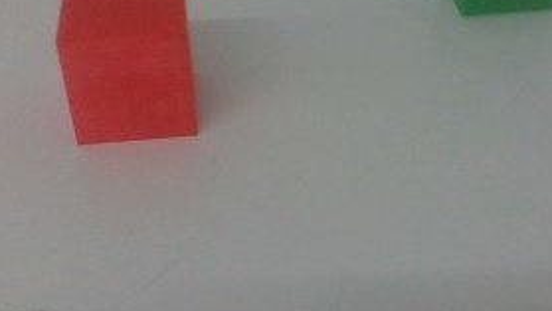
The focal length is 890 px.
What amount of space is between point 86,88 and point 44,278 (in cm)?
8.0

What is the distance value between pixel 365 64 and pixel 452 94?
4.6cm

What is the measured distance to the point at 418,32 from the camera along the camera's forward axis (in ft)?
1.445

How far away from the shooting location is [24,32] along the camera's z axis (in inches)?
18.07

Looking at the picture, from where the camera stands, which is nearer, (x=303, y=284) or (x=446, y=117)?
(x=303, y=284)

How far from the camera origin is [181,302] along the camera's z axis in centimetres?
30.4

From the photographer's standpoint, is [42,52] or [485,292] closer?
[485,292]

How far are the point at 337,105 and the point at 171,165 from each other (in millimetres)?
79

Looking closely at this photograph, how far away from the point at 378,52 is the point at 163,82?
0.118 meters

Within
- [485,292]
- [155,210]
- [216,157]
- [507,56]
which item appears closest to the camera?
[485,292]

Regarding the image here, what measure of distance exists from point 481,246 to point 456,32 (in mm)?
154

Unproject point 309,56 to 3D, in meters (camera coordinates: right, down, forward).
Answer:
(0.016, -0.048, 0.428)

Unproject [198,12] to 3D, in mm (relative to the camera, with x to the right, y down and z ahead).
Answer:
(-40, -74, 467)

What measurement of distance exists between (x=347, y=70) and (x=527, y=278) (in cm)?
15.0

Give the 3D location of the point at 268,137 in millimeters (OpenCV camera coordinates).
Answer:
(-3, -8, 377)

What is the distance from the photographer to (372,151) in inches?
14.37

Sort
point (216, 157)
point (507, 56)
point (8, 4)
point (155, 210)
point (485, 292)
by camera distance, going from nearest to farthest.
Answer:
point (485, 292) < point (155, 210) < point (216, 157) < point (507, 56) < point (8, 4)

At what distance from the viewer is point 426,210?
13.14 inches

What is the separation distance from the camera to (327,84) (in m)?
0.407

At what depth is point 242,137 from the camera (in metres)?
0.378

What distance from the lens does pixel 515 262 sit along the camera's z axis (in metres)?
0.309

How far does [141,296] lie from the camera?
307 millimetres

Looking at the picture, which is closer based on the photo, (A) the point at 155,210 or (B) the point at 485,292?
(B) the point at 485,292
